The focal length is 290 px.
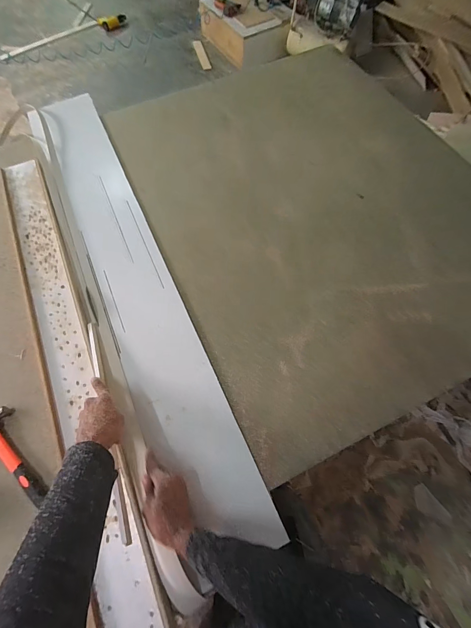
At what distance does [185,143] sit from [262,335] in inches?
26.01

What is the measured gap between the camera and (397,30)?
1.88 meters

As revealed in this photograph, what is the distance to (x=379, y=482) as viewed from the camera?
1.16m

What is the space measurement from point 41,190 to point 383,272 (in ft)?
3.13

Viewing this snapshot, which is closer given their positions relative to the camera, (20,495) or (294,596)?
(294,596)

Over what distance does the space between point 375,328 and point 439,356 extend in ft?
0.45

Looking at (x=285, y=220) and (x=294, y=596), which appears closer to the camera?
(x=294, y=596)

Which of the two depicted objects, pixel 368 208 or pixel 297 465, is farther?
pixel 368 208

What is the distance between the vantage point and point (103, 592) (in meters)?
0.47

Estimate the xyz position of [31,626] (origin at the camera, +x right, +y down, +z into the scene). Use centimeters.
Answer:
(-17.2, 26.3, 24.2)

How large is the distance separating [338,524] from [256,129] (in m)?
1.44

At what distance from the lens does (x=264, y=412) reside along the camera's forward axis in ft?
1.95

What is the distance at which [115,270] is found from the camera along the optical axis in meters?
0.72

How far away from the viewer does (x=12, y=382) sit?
62.5cm

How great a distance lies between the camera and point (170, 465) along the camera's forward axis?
54.5cm

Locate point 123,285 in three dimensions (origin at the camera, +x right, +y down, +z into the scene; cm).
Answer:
(-27.7, -7.1, 70.8)

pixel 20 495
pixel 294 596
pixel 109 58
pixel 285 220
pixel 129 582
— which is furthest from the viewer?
pixel 109 58

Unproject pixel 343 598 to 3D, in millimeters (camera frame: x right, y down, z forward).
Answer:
(120, 314, 317)

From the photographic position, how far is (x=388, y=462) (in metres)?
1.19

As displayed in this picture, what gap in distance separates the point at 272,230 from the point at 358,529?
1175 mm

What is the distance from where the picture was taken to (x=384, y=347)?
63.2 cm

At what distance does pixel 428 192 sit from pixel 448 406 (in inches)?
38.57

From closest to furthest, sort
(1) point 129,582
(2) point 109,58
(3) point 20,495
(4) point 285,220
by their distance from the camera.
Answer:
1. (1) point 129,582
2. (3) point 20,495
3. (4) point 285,220
4. (2) point 109,58
